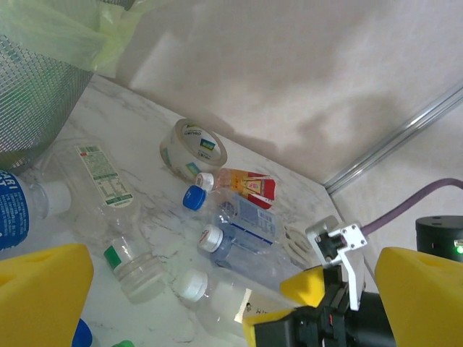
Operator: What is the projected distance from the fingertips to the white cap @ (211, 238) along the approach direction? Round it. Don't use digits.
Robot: nineteen centimetres
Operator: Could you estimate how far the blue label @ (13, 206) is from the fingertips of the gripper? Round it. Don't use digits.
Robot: nineteen centimetres
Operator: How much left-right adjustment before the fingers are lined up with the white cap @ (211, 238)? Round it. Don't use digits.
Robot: three centimetres to the left
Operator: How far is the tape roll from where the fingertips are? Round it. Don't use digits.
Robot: thirty-four centimetres
